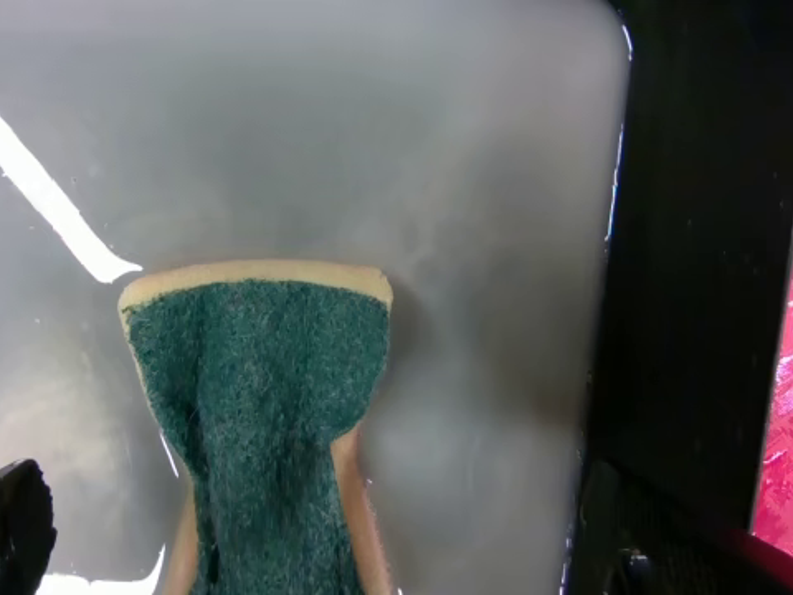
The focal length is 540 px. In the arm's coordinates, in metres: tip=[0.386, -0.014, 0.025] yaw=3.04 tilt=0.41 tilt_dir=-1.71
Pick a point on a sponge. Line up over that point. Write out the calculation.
Sponge: pixel (256, 333)
Spot straight below the gripper: (312, 465)
Offset right in the image: about -0.011 m
Offset up in the image: about 0.027 m
Image right, in the arm's axes = (cos(yaw), sin(yaw)) = (cos(3.04), sin(3.04)) = (-0.995, 0.101)
Image up, in the arm's axes = (-sin(yaw), cos(yaw)) = (-0.101, -0.995)
Move = offset right * image right + offset up * image up = -0.011 * (-0.995, 0.101) + 0.027 * (-0.101, -0.995) = (0.008, -0.028) m
Target = tip + move = (0.386, -0.014) + (0.008, -0.028) = (0.394, -0.042) m
Length of the move = sqrt(0.008^2 + (-0.028)^2) = 0.029 m
Lined up before moving (within 0.02 m)? 0.029 >= 0.02, so no
